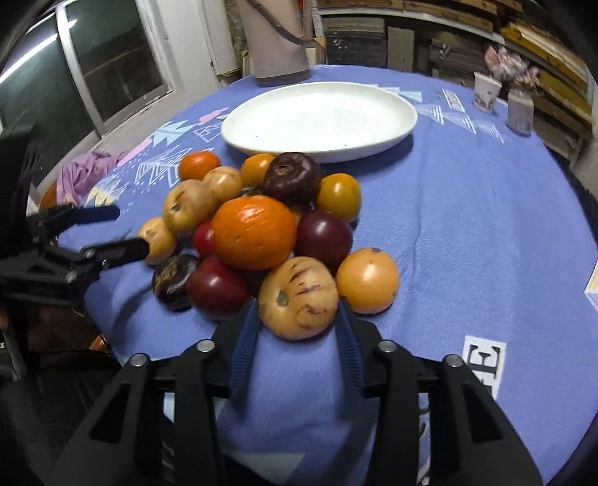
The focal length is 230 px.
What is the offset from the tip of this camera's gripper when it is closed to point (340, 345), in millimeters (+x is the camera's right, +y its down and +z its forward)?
(24, 20, -9)

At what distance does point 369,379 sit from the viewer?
0.061 m

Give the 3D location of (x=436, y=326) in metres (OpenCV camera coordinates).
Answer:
(0.086, 0.049, 0.115)

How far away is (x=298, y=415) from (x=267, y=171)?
15.7 centimetres

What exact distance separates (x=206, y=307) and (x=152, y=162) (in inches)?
13.21

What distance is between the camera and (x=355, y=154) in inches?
7.59

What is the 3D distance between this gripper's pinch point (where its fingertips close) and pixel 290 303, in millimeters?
26

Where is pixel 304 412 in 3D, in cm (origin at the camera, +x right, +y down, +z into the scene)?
(0.5, 8.7, 9.6)

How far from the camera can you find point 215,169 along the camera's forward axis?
19.2 cm

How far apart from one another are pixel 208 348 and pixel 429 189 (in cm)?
21.5

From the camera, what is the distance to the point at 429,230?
160mm

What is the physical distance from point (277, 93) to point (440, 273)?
365 mm

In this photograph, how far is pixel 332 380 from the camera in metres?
0.107

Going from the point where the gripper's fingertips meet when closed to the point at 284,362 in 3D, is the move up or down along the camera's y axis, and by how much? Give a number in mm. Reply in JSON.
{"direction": "down", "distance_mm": 29}

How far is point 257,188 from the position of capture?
183 millimetres

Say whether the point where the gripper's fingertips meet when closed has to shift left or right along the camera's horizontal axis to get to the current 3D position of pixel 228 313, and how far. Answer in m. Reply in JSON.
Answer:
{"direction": "left", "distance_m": 0.039}

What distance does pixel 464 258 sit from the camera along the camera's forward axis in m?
0.139

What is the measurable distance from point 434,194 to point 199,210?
0.204 meters

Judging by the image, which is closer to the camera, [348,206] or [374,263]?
[374,263]

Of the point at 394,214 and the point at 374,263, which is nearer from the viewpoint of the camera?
the point at 374,263

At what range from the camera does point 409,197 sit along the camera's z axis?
0.184 meters

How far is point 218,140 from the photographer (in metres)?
0.315

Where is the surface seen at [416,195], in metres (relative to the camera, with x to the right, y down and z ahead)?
(0.110, -0.046, 0.184)

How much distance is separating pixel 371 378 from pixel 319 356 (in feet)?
0.199

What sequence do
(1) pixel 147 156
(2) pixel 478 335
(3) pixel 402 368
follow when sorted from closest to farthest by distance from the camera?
1. (3) pixel 402 368
2. (2) pixel 478 335
3. (1) pixel 147 156

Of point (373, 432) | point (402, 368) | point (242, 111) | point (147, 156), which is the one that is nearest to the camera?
point (402, 368)

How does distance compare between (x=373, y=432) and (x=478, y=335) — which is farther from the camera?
(x=478, y=335)
